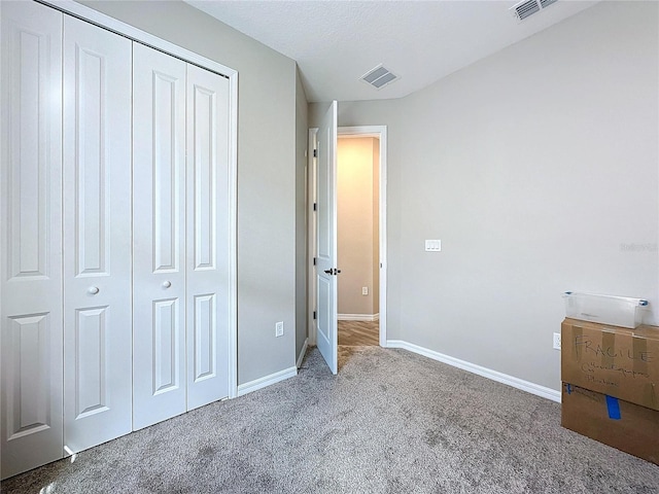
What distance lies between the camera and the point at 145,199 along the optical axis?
1.63 metres

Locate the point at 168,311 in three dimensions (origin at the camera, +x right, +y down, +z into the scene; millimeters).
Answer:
(-972, 388, 1729)

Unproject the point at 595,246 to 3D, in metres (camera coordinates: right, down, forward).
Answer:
(1.68, 0.00, 1.81)

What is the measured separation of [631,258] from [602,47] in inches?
51.1

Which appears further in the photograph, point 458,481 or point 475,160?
point 475,160

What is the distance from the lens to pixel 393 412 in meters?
1.84

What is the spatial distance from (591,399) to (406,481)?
1169mm

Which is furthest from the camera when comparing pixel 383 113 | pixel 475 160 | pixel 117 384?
pixel 383 113

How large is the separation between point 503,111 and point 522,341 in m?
1.77

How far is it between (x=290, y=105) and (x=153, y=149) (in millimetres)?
1110

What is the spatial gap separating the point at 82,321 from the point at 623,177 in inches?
123

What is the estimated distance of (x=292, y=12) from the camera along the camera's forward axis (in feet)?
5.87

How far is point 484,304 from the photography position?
7.77 feet

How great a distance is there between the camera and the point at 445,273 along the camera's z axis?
2.65 meters

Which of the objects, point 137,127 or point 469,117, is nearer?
point 137,127

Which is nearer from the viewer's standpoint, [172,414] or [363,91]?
[172,414]

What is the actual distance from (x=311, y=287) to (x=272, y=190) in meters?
1.25

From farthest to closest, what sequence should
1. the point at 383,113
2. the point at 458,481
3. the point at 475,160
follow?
the point at 383,113 → the point at 475,160 → the point at 458,481

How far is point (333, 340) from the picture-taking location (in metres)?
2.38

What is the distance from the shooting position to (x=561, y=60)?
1.93 m

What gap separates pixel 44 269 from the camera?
137 centimetres

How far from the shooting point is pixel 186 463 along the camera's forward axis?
1.39 m

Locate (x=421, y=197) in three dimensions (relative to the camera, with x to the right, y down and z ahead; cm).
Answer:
(91, -49, 282)
